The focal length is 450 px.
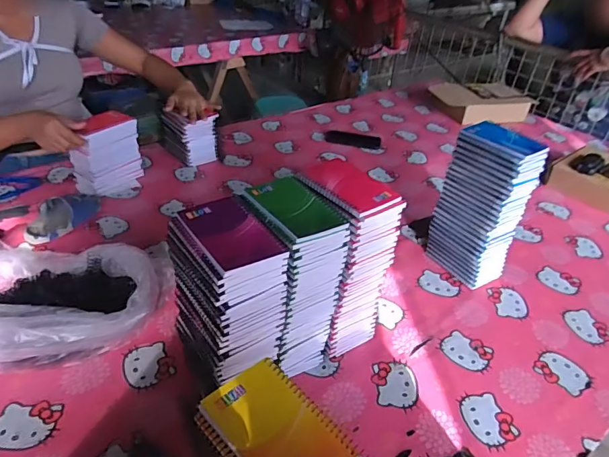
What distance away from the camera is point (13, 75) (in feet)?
3.523

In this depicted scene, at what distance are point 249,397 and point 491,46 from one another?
1962 millimetres

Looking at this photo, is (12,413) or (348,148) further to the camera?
(348,148)

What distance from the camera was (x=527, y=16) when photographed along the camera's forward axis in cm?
177.8

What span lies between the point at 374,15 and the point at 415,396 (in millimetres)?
1805

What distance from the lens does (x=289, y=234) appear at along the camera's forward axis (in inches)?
20.97

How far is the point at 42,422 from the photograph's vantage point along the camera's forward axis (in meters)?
0.625

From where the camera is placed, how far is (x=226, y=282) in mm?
479

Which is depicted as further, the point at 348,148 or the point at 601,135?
the point at 601,135

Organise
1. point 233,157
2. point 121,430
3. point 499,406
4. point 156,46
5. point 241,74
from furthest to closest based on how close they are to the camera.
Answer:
point 241,74, point 156,46, point 233,157, point 499,406, point 121,430

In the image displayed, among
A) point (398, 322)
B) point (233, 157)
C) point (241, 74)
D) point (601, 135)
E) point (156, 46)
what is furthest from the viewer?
point (241, 74)

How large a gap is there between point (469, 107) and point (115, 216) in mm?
1267

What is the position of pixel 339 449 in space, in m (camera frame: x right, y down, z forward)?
(0.031, 0.193, 0.396)

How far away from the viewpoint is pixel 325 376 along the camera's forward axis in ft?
2.349

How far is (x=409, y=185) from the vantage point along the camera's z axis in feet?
4.110

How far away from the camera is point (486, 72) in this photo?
1.993 metres

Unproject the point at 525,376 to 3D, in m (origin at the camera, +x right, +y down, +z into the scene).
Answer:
(0.368, 0.245, 0.755)

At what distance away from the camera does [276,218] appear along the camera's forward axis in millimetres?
557

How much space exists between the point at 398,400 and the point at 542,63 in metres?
1.595

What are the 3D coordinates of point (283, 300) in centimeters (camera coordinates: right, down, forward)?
(-2.6, 8.9, 56.5)

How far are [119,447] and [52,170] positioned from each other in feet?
2.727

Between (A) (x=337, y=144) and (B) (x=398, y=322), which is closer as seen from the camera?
(B) (x=398, y=322)

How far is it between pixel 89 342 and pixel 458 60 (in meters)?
1.960
